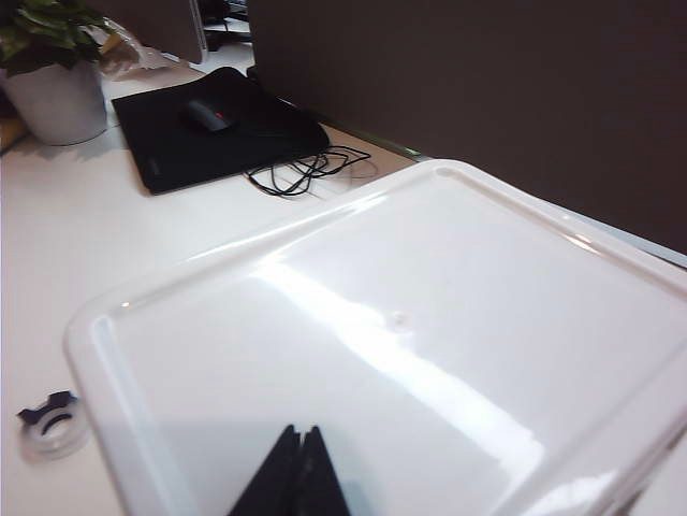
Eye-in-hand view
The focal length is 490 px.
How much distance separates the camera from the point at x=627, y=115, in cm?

45.6

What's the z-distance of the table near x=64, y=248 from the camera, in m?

0.579

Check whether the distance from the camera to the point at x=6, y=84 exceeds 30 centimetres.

Yes

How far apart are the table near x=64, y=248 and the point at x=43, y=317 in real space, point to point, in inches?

4.5

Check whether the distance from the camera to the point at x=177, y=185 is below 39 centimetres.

No

